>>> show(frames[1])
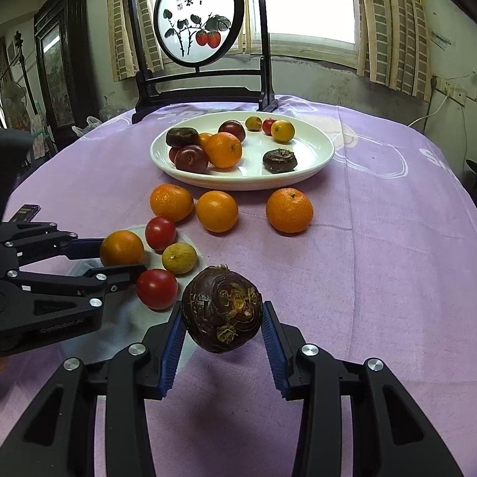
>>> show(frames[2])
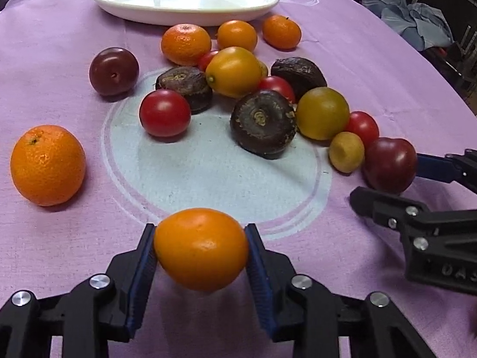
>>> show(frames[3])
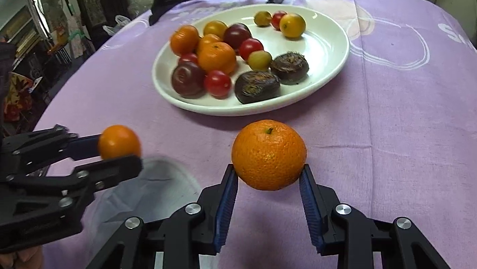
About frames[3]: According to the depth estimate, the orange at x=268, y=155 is 106 mm from the camera.
